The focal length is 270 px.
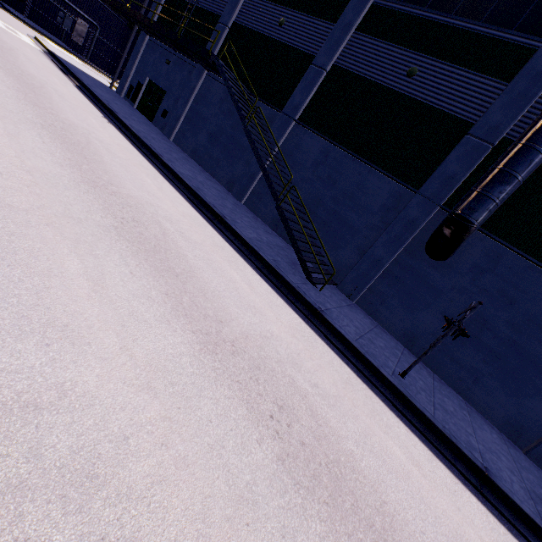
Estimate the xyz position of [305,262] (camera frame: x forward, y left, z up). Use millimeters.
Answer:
(10125, -1281, 332)

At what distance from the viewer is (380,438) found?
500cm

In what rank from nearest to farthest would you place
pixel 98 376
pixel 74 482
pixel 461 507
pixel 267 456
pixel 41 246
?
pixel 74 482
pixel 98 376
pixel 267 456
pixel 41 246
pixel 461 507

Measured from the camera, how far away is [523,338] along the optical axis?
29.3 ft

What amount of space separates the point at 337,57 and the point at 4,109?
1293 centimetres

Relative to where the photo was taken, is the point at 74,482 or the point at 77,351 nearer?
the point at 74,482

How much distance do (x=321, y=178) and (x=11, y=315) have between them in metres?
12.2

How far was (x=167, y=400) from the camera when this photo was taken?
10.00 ft

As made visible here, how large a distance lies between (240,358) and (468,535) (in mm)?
4546

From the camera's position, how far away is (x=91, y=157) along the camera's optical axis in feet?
25.2

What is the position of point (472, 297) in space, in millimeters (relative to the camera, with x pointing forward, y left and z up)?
(9672, -7178, -952)

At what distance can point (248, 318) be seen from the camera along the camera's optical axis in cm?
565

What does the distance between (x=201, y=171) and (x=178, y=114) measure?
564cm

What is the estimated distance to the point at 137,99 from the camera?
2081 cm

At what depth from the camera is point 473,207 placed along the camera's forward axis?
8.52m

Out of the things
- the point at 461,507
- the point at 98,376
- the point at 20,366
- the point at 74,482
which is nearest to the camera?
the point at 74,482

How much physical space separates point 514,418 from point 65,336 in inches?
496

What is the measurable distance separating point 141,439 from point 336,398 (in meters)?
3.72

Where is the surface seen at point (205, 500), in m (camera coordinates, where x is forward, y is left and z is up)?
(2.47, 0.60, -2.10)

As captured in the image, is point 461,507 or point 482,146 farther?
point 482,146

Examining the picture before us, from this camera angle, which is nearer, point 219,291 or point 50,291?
point 50,291

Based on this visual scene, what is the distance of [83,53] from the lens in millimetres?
32281

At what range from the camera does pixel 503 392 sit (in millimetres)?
9109
